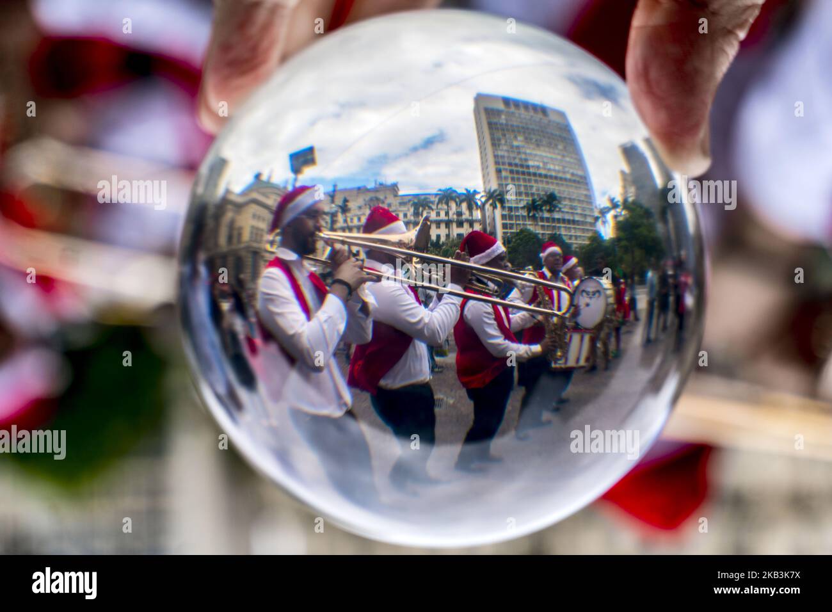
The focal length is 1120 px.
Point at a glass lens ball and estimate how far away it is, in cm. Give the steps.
Position in the image: (463, 173)
Endpoints: (400, 15), (483, 539)
Apparent size = √((483 − 400)² + (539 − 15)²) = 531 px
True size ≈ 8.0 cm
Distance from the camera = focal length × true size ÷ apparent size = 1120 × 8.0 ÷ 531 = 16.9 cm
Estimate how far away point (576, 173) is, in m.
0.163
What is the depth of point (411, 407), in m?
0.164
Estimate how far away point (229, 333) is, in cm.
17.6
